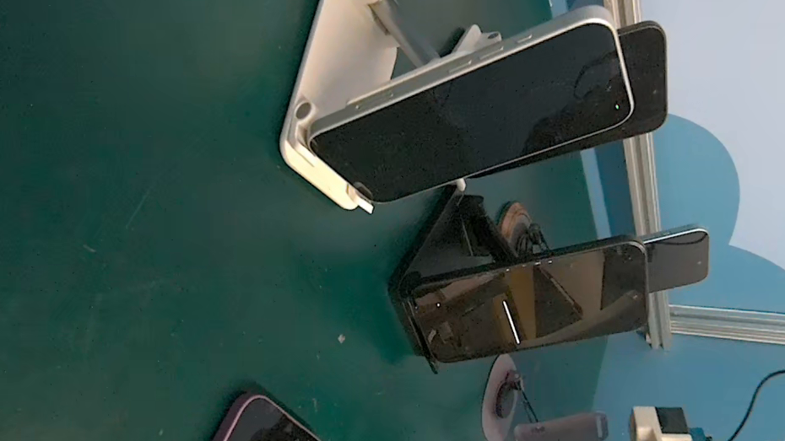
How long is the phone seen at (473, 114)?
14.5 cm.
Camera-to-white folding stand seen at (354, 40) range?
30.2 cm.
